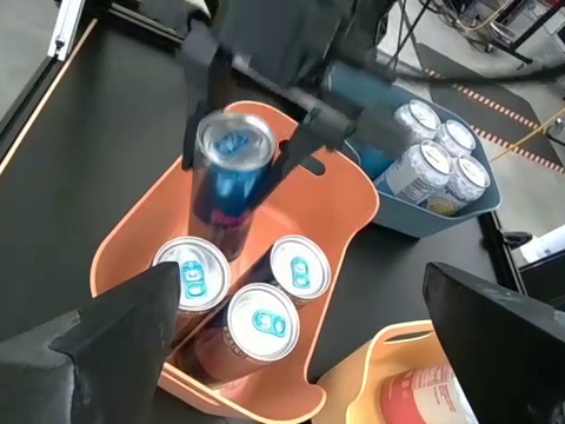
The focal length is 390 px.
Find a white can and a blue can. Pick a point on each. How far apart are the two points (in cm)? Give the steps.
White can: pixel (467, 184), depth ≈ 49.4 cm
Blue can: pixel (234, 141), depth ≈ 24.2 cm
Gap across the image ≈ 28.2 cm
Depth gap = 49.4 − 24.2 = 25.2 cm
Distance = √(gap across the image² + depth gap²) = √(28.2² + 25.2²) = 37.8 cm
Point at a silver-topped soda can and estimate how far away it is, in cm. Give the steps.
Pixel: (248, 337)
Edge pixels: (216, 315), (266, 364)
Span in pixels = √((266 − 216)² + (364 − 315)²) = 70 px
Physical span ≈ 4.4 cm
Depth = focal length × physical span / span in pixels = 390 × 4.4 / 70 = 24.5 cm
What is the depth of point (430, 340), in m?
0.365
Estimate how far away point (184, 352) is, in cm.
30.9
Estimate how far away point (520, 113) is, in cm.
350.0
